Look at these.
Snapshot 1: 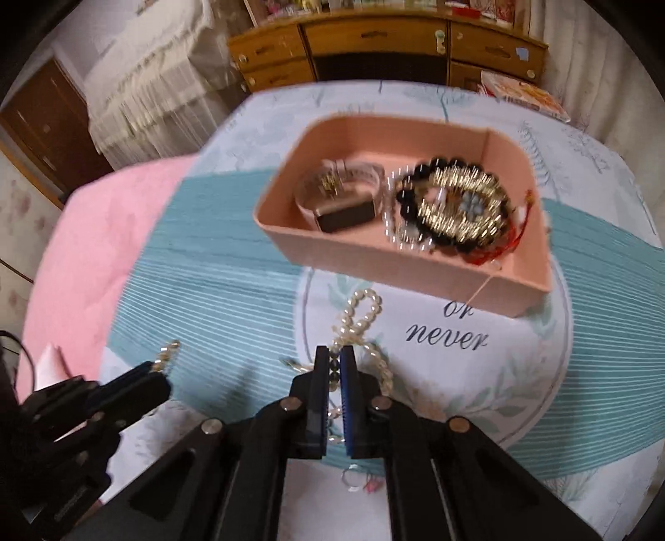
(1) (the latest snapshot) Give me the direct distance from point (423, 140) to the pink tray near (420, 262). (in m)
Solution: The distance is about 0.125 m.
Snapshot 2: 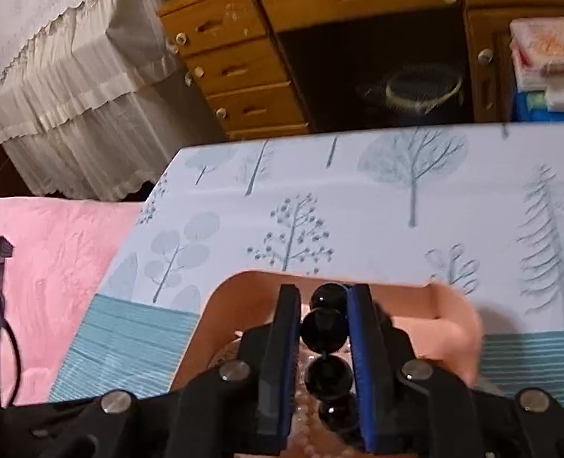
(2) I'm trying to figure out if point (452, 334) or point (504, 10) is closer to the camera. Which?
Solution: Point (452, 334) is closer to the camera.
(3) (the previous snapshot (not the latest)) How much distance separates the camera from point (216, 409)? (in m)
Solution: Roughly 0.152 m from the viewpoint.
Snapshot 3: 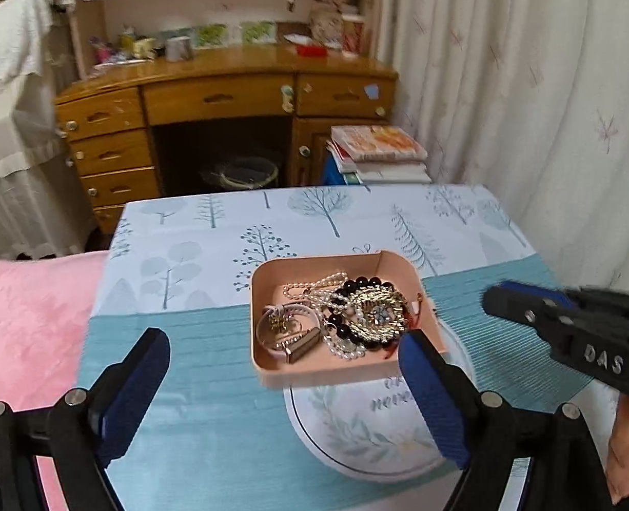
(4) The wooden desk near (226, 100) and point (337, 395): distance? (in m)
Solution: They're about 0.912 m apart.
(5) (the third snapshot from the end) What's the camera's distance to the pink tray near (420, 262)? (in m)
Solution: Approximately 0.122 m.
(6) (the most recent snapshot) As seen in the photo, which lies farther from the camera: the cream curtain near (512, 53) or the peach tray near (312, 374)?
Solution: It's the cream curtain.
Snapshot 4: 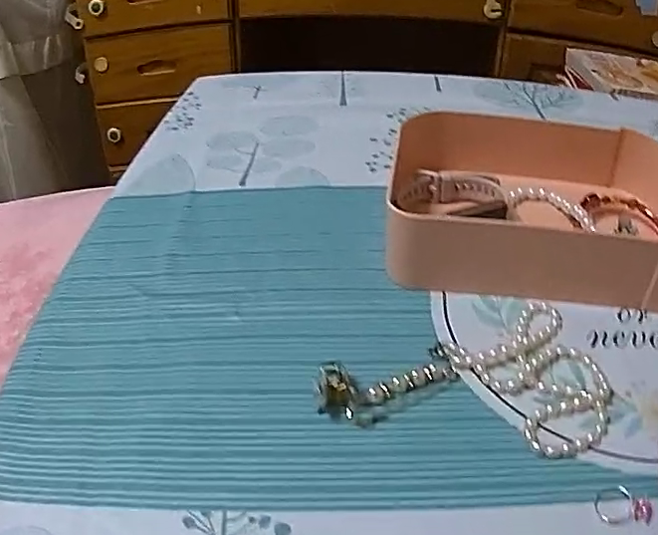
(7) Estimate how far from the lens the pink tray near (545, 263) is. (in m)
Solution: Around 0.291 m.
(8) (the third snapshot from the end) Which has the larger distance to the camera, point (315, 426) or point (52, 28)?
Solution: That's point (52, 28).
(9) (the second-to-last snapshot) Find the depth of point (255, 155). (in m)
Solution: 1.363 m or so.
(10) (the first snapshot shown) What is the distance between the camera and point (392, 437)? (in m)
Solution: Roughly 0.062 m from the viewpoint.
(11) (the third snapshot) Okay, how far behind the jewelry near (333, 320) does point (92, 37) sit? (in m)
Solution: 0.481 m farther.
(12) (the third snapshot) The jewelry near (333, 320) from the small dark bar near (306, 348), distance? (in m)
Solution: Around 0.043 m, point to point.
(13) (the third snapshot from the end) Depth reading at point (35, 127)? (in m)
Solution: The camera is 1.501 m from point (35, 127).
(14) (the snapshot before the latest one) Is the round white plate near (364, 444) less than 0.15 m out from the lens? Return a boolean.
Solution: false
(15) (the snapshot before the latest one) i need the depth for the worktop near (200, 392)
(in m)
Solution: Roughly 0.263 m from the viewpoint.
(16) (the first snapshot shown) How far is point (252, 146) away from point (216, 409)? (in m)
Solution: My estimate is 0.275 m.
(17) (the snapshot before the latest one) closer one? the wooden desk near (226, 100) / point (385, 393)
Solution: The nearer one is point (385, 393).
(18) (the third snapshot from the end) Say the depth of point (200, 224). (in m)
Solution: 0.387 m, roughly.
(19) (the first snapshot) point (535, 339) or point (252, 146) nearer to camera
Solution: point (535, 339)
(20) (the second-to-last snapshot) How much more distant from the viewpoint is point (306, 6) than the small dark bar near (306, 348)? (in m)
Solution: Around 0.779 m deeper.
